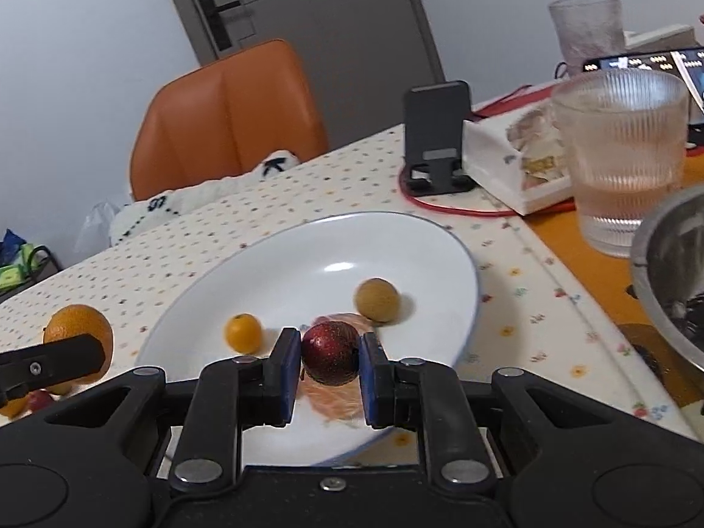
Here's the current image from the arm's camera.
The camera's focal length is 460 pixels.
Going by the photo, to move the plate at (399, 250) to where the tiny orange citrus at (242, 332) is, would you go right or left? left
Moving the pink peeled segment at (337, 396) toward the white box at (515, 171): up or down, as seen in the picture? up
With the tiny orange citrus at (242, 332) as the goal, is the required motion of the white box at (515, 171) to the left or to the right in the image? left
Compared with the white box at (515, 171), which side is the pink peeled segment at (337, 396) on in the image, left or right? left
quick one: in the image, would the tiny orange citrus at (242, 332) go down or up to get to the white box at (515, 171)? up
